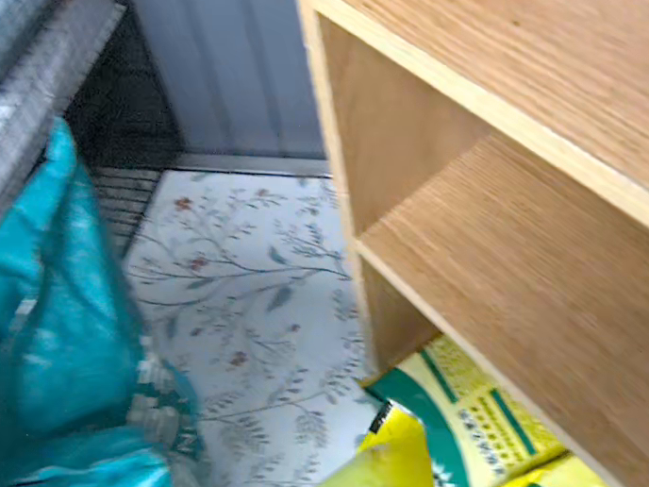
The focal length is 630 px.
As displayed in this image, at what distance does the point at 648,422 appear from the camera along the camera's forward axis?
0.888ft

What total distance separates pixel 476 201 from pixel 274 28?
0.967 ft

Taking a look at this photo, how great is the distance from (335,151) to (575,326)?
14.1 centimetres

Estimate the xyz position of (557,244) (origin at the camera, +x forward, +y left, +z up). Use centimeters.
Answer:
(32.9, -12.5, 0.0)

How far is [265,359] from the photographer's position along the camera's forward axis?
51.7 centimetres

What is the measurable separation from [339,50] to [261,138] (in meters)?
0.409

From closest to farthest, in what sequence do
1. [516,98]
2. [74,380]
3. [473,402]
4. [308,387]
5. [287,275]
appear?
1. [516,98]
2. [74,380]
3. [473,402]
4. [308,387]
5. [287,275]

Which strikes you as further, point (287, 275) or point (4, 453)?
point (287, 275)

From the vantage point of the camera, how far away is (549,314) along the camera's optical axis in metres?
0.307

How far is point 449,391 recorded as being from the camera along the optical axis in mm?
431

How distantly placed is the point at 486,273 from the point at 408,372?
143 mm

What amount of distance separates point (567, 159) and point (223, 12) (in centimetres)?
45.5

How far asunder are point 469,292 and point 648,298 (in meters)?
0.087

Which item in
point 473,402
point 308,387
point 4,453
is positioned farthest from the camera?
point 308,387

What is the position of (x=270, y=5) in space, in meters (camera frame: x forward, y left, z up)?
(0.551, 0.045, 0.193)

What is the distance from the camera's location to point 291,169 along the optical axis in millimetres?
642

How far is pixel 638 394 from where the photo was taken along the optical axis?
0.278m

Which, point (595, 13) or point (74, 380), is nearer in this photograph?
point (595, 13)

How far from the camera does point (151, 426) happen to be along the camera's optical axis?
1.027 ft

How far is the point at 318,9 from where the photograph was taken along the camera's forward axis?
0.805ft

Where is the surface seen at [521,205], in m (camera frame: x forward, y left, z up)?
(0.347, -0.111, 0.020)

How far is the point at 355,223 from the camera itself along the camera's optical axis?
13.42 inches
